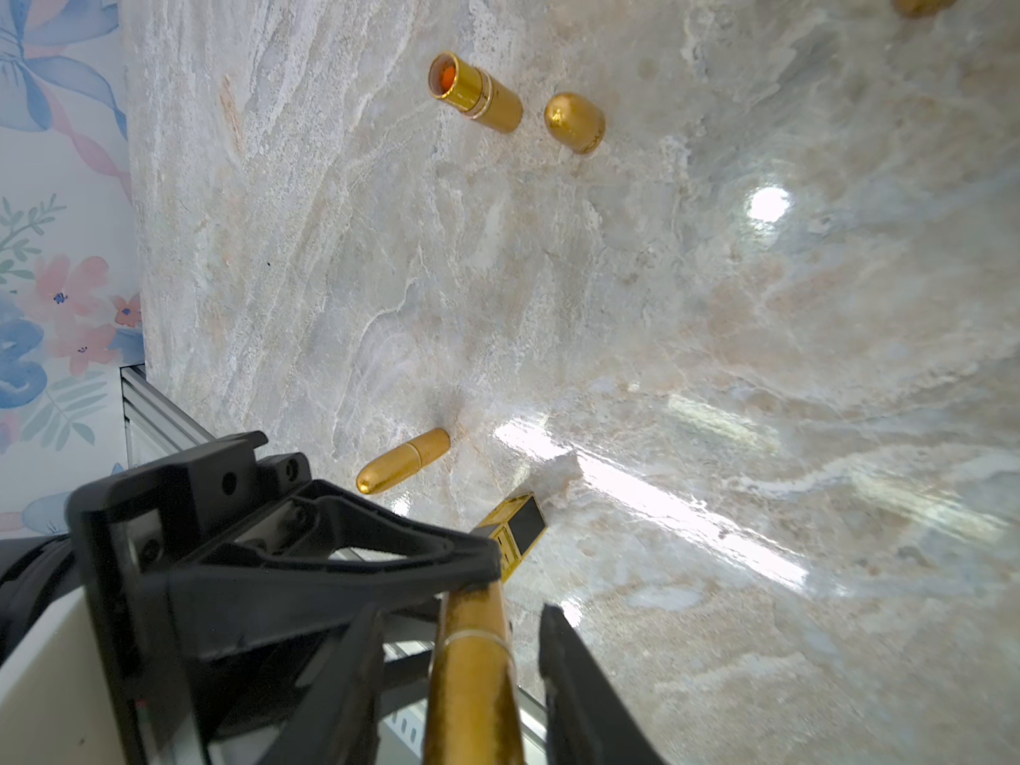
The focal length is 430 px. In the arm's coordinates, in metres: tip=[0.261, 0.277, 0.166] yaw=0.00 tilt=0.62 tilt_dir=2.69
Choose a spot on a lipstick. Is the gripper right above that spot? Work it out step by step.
Lipstick: pixel (470, 683)
Going straight down, the gripper lands at: (633, 432)
Error right in the image ≈ 0.008 m (as if seen from straight overhead; perspective puts the point's pixel left of the landing spot)
Error up in the image ≈ 0.001 m
Image right, in the arm's axes = (cos(yaw), sin(yaw)) = (cos(0.00), sin(0.00)) = (1.000, 0.000)
Image up, in the arm's axes = (-sin(yaw), cos(yaw)) = (0.000, 1.000)
Move = error right × image right + error up × image up = 0.008 × (1.000, 0.000) + 0.001 × (0.000, 1.000) = (0.008, 0.001) m
Goal = tip + move = (0.261, 0.277) + (0.008, 0.001) = (0.269, 0.278) m
Distance to move = √(0.008² + 0.001²) = 0.008 m
Lined up (within 0.02 m)? 0.008 < 0.02, so yes
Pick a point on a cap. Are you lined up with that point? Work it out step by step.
Cap: pixel (575, 123)
Going straight down, the gripper lands at: (633, 432)
Error right in the image ≈ -0.027 m
Error up in the image ≈ 0.134 m
Image right, in the arm's axes = (cos(yaw), sin(yaw)) = (cos(0.00), sin(0.00)) = (1.000, 0.000)
Image up, in the arm's axes = (-sin(yaw), cos(yaw)) = (0.000, 1.000)
Move = error right × image right + error up × image up = -0.027 × (1.000, 0.000) + 0.134 × (0.000, 1.000) = (-0.027, 0.134) m
Goal = tip + move = (0.261, 0.277) + (-0.027, 0.134) = (0.234, 0.411) m
Distance to move = √((-0.027)² + 0.134²) = 0.137 m
Lined up (within 0.02 m)? 0.137 ≥ 0.02, so no
